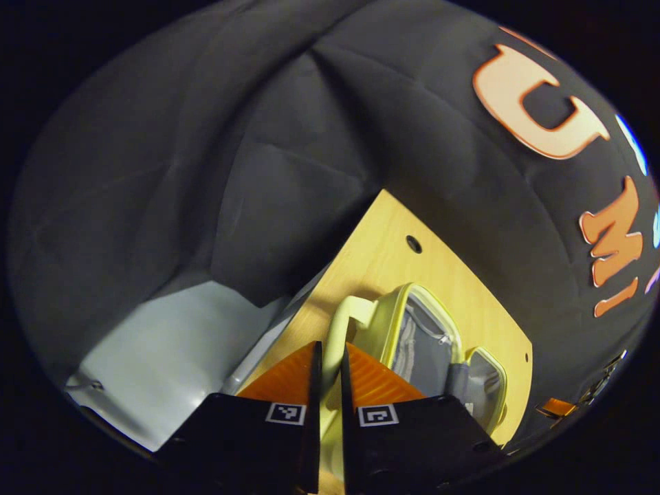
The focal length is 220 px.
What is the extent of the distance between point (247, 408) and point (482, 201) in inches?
24.56

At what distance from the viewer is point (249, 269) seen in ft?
2.69

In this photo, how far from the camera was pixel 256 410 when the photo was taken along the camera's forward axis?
61mm

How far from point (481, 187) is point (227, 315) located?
113.1 cm

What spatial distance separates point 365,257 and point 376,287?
69 mm

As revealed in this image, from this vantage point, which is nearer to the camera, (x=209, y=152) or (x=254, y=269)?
(x=209, y=152)

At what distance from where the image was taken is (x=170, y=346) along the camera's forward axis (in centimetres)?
70.0

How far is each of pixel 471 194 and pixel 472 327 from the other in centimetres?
38.9

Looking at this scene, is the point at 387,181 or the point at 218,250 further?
the point at 218,250

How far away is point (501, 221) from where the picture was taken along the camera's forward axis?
0.46m

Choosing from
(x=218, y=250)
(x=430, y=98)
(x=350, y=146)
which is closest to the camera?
(x=430, y=98)

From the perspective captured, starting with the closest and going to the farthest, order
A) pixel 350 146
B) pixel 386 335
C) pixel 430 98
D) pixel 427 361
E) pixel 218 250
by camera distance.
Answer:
pixel 386 335
pixel 427 361
pixel 430 98
pixel 350 146
pixel 218 250

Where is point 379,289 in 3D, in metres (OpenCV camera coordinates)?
(0.087, 0.084, 0.371)

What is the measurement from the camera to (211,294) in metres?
0.94

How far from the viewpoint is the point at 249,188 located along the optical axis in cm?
59.7

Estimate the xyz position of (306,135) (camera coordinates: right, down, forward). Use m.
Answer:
(-0.062, -0.337, 0.513)

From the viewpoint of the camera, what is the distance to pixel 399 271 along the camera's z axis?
16.97 inches

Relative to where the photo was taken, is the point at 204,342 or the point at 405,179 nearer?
the point at 405,179

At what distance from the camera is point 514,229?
1.477ft

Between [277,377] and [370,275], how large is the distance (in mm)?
307

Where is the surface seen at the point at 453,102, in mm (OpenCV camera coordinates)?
(281, -381, 337)

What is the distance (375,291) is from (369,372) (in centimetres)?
26.7

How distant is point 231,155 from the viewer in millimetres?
503
